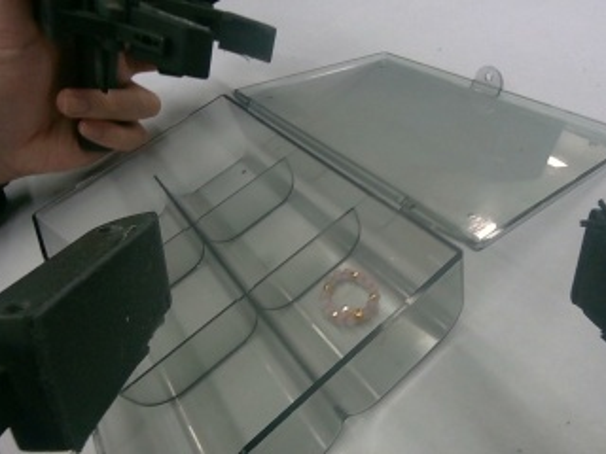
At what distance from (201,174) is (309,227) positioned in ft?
0.298

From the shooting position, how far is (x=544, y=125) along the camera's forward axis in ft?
0.689

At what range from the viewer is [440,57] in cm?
28.2

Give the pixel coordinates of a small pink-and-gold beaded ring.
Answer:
(351,296)

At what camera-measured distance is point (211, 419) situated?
0.168 metres

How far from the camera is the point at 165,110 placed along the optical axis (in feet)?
1.169

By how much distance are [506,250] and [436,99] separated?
0.402ft

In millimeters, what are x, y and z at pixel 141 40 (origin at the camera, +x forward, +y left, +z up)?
(207, 78, 91)

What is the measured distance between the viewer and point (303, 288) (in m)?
0.193

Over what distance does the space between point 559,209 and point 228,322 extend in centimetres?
16.0

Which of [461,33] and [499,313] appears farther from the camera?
[461,33]

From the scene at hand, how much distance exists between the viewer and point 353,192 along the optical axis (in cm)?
22.4

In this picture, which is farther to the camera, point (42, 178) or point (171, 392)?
point (42, 178)

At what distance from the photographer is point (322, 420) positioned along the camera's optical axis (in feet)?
0.501

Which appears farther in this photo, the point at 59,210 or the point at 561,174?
the point at 59,210

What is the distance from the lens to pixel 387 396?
0.493 ft

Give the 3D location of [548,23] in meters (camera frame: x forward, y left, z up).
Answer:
(0.268, -0.169, 0.141)

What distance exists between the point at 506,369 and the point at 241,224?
15.2 cm
